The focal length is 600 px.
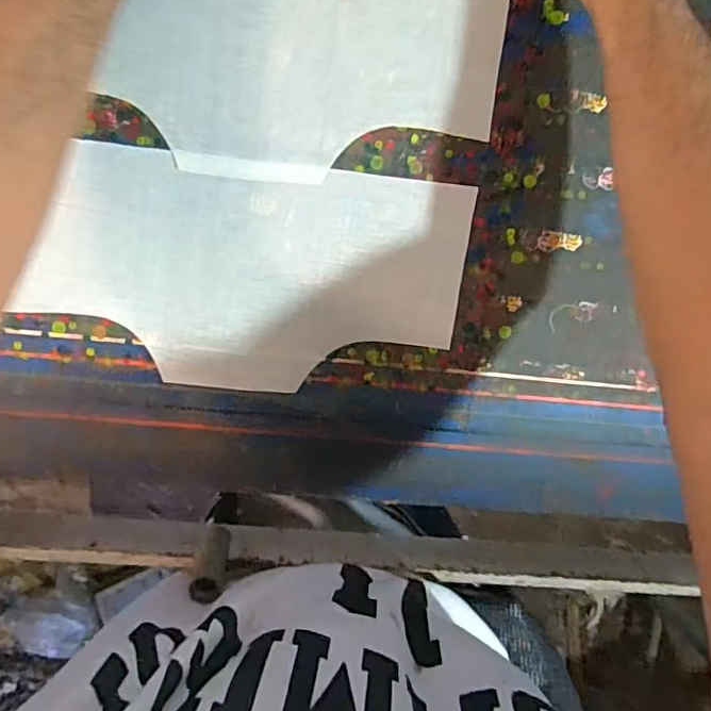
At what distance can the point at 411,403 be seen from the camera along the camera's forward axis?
1.518ft

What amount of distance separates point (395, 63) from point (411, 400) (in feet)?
0.803

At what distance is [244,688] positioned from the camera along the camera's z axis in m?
0.272

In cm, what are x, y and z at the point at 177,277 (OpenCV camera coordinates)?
(-12.6, -5.7, 41.4)

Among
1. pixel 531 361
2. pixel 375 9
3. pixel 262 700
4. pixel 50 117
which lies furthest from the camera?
pixel 531 361

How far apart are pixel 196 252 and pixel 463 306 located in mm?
198

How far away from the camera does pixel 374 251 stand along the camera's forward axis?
42.3 cm

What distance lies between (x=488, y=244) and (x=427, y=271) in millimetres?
49

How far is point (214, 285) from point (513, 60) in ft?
0.863

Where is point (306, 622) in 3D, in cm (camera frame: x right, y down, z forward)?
(-2.6, 13.8, 33.4)

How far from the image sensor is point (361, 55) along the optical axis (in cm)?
38.3

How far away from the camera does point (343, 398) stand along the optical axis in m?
0.456

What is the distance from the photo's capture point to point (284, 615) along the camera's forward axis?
339mm

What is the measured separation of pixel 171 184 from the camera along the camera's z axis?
0.394m

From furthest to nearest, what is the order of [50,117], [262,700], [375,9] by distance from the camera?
[375,9] > [50,117] > [262,700]

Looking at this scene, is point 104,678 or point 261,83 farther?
point 261,83

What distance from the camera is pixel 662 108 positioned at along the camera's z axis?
0.291m

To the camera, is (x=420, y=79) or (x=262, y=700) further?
(x=420, y=79)

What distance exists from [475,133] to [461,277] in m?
0.103

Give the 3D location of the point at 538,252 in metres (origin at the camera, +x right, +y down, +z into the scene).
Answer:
(0.135, -0.078, 0.437)

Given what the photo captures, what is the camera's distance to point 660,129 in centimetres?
29.3

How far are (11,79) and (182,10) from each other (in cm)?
13.9
